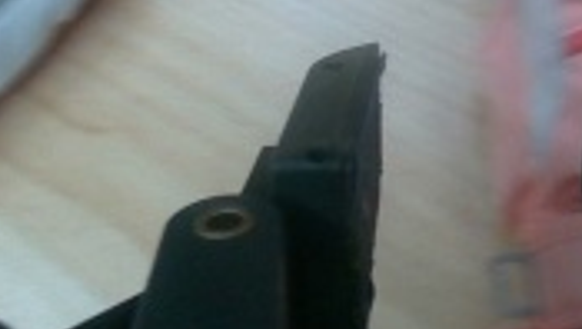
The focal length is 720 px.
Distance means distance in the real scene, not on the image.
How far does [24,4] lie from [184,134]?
0.046 metres

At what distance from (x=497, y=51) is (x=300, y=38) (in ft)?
0.186

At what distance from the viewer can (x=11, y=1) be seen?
0.562 ft

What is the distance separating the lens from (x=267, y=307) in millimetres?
64

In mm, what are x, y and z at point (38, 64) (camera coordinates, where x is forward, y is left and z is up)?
(193, 63, 26)

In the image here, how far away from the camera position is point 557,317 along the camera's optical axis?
120mm

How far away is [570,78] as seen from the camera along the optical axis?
12.6cm

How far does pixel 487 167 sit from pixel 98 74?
0.099 metres

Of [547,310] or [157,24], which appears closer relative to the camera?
[547,310]

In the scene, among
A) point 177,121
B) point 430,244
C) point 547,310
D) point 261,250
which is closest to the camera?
point 261,250

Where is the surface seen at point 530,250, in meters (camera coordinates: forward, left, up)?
(0.131, -0.044, -0.016)

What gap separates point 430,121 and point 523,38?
40 millimetres

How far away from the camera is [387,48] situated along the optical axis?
0.176 metres

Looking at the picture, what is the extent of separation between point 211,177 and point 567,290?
0.285 feet

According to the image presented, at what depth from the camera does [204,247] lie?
0.239ft

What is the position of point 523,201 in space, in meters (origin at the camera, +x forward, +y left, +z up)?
(0.137, -0.045, -0.007)

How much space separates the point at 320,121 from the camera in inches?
3.36

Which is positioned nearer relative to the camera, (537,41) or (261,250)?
(261,250)

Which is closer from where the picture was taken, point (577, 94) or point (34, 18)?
point (577, 94)

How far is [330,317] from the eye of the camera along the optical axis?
0.275 ft

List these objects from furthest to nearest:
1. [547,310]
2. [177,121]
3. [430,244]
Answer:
[177,121], [430,244], [547,310]

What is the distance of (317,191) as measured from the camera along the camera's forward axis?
7.8 cm
